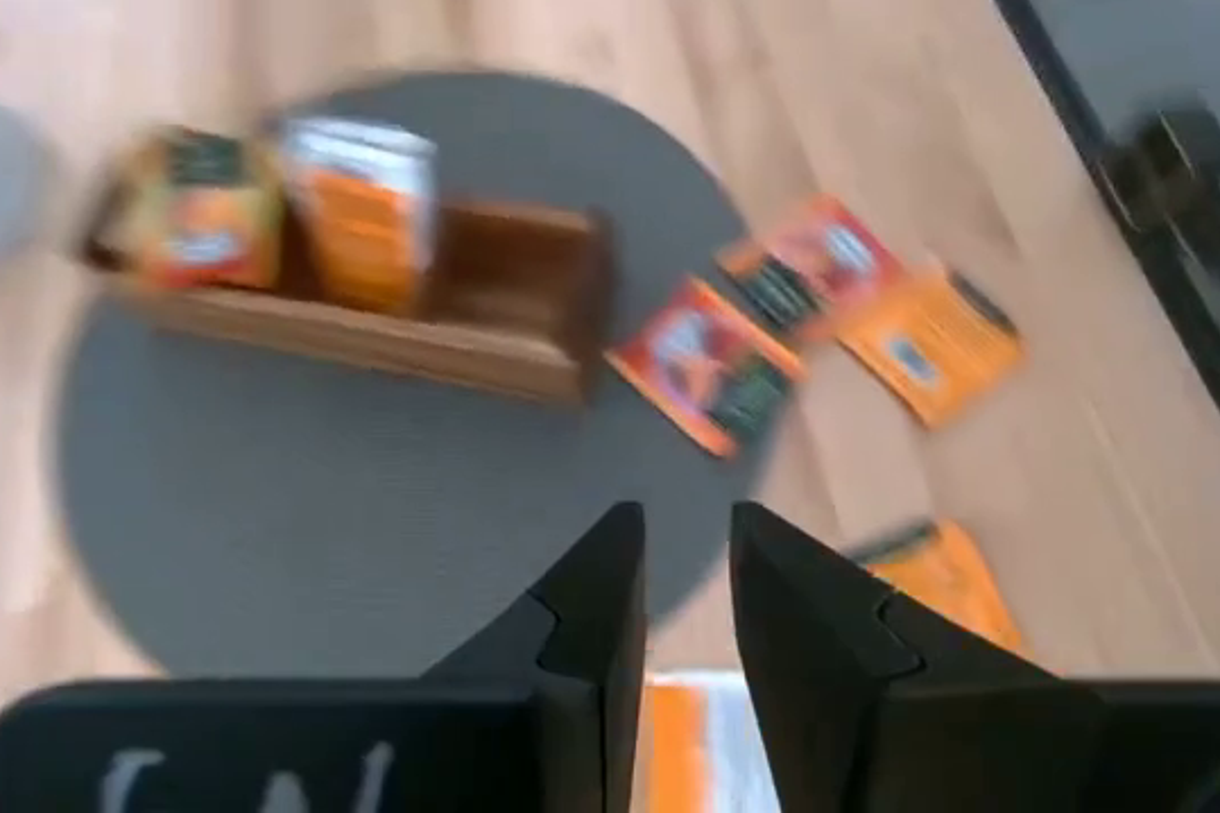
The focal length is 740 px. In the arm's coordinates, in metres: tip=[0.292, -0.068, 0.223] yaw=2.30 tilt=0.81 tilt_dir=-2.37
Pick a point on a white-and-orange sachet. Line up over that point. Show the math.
White-and-orange sachet: at (691, 728)
Where the gripper would land: (677, 692)
Gap right in the image ≈ 0.006 m
Gap up in the image ≈ -0.013 m
Image right, in the arm's axes = (cos(yaw), sin(yaw)) = (cos(2.30), sin(2.30)) = (-0.666, 0.746)
Image up, in the arm's axes = (-sin(yaw), cos(yaw)) = (-0.746, -0.666)
Move = gap right * image right + gap up * image up = 0.006 * (-0.666, 0.746) + (-0.013) * (-0.746, -0.666) = (0.006, 0.013) m
Goal = tip + move = (0.292, -0.068) + (0.006, 0.013) = (0.298, -0.055) m
Distance to move = sqrt(0.006^2 + 0.013^2) = 0.014 m
Lined up before moving (within 0.02 m)? 0.014 < 0.02, so yes
